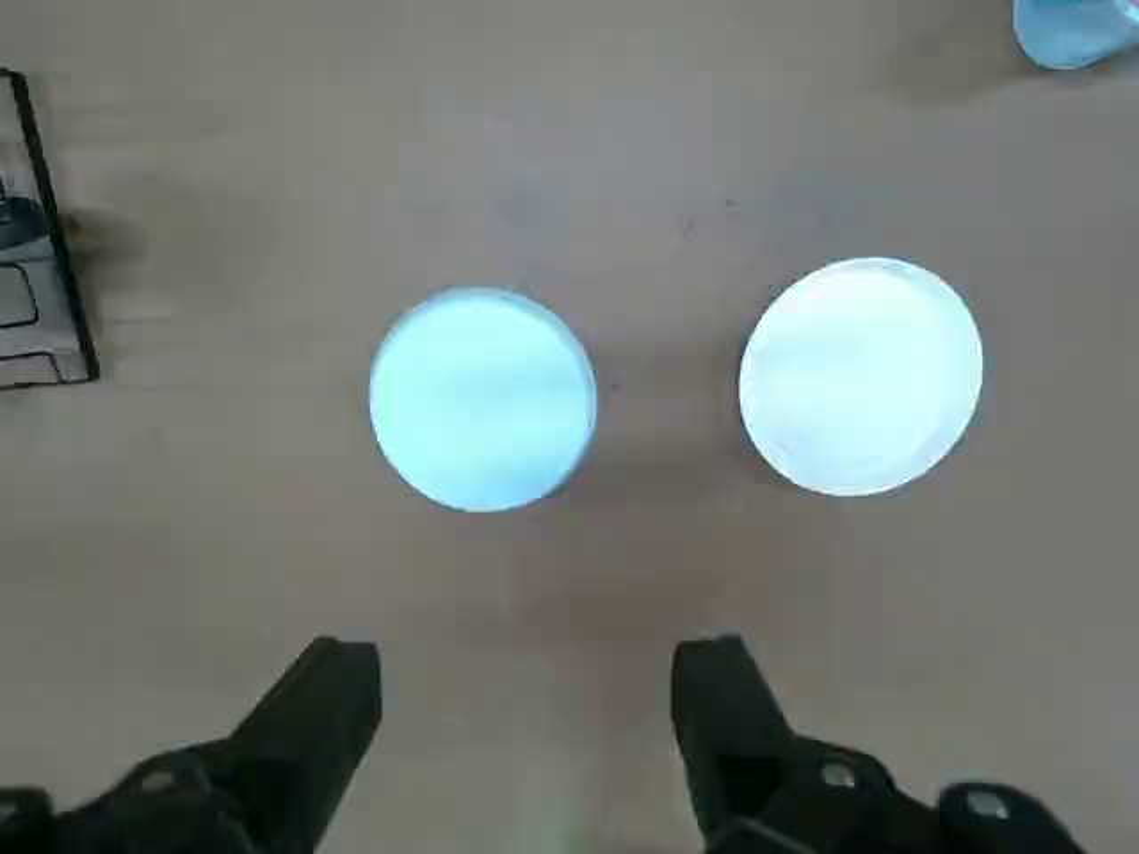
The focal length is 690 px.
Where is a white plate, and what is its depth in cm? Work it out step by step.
Position in the image: (860, 372)
Opposite edges: (739, 377), (981, 377)
Size in the image = 981 - 739 = 242 px
Real size ≈ 18.4 cm
Depth = focal length · real size / size in the image = 690 · 18.4 / 242 = 52.5 cm
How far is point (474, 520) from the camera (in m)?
0.58
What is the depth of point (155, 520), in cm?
58.5
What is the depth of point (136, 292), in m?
0.54
